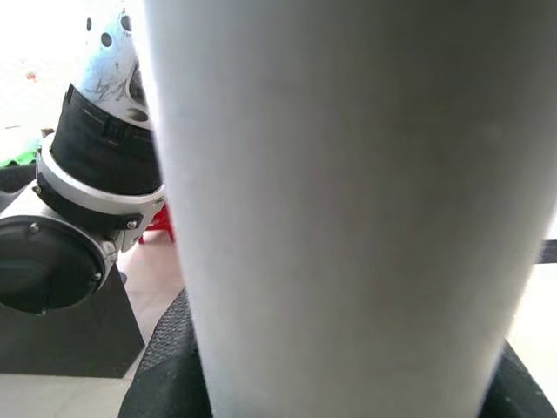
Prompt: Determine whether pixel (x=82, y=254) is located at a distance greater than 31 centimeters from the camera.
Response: No

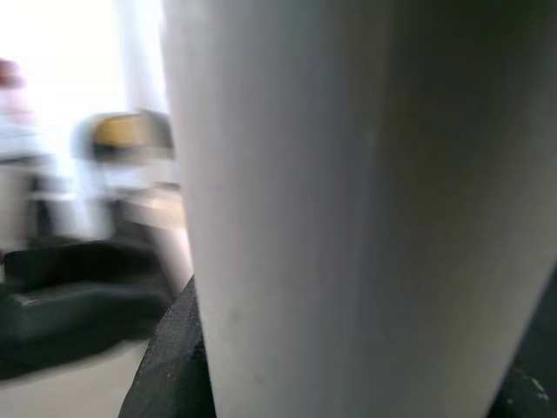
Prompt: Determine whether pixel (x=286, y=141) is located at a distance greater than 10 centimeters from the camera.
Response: No

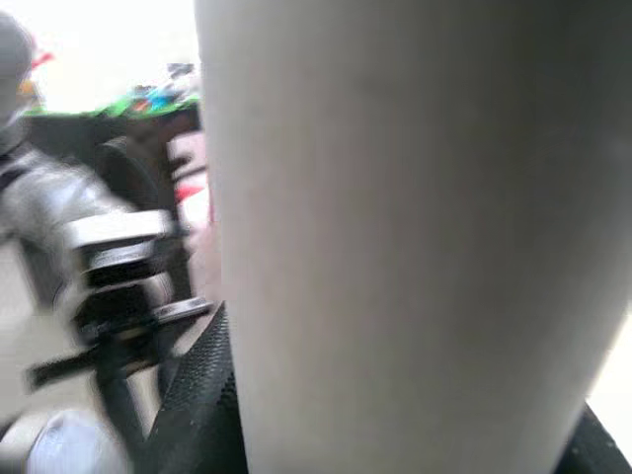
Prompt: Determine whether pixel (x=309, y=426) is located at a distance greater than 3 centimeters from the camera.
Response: Yes

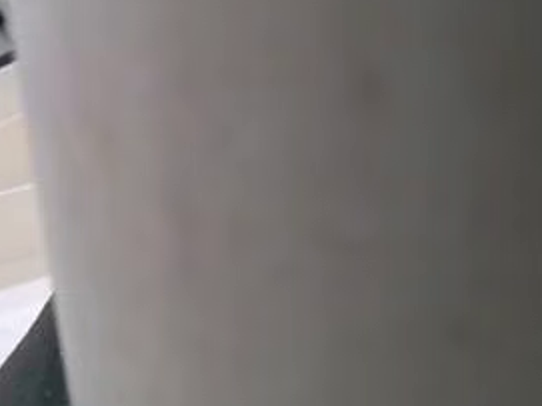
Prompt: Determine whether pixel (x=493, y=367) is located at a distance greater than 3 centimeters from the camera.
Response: Yes

